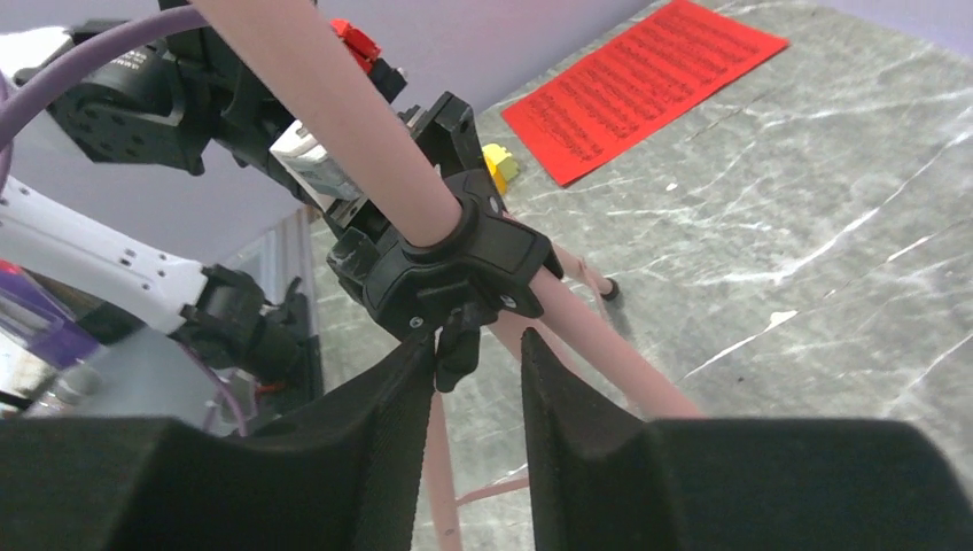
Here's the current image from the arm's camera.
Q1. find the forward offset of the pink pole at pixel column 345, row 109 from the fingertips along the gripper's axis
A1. 2.9 centimeters.

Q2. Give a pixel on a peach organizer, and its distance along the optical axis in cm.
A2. Not in view.

